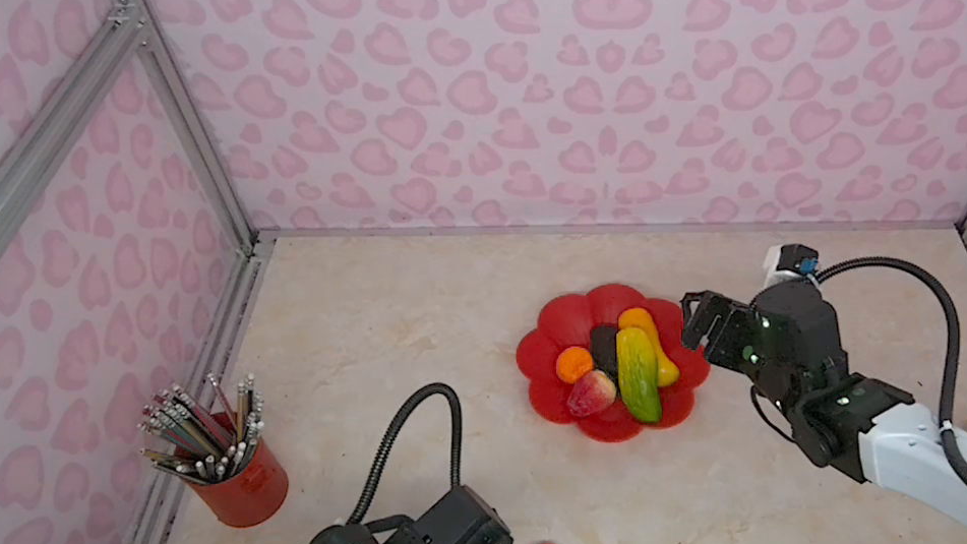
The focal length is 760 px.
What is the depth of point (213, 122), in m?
1.105
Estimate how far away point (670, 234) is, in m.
1.226
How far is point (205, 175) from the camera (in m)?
1.154
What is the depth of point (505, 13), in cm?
99.5
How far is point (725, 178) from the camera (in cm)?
119.9
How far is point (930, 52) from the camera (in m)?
1.028
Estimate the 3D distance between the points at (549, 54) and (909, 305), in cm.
64.8
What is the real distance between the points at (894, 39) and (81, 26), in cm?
101.0
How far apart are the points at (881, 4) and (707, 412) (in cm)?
57.7
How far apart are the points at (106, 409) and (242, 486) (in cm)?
22.1
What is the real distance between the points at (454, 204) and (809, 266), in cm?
65.4
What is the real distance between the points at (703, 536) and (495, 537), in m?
0.375
